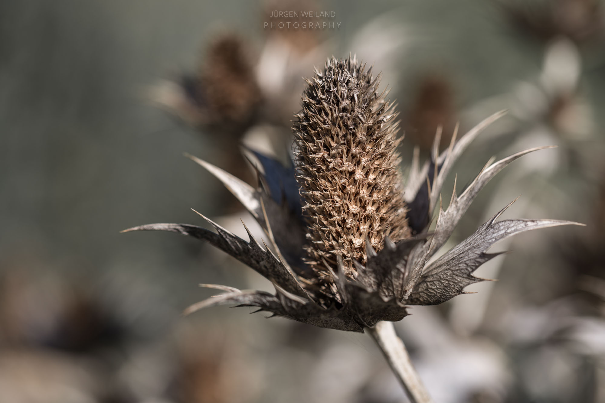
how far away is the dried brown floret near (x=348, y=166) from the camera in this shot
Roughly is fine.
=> Approx. 0.10 m.
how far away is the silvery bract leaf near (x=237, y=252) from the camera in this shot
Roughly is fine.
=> Approx. 0.10 m.
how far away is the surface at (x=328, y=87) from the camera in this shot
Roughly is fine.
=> Approx. 0.10 m.
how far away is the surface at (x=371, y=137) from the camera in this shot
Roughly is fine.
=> Approx. 0.10 m.
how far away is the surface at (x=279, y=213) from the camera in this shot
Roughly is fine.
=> Approx. 0.12 m.
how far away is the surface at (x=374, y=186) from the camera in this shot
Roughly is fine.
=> Approx. 0.11 m.
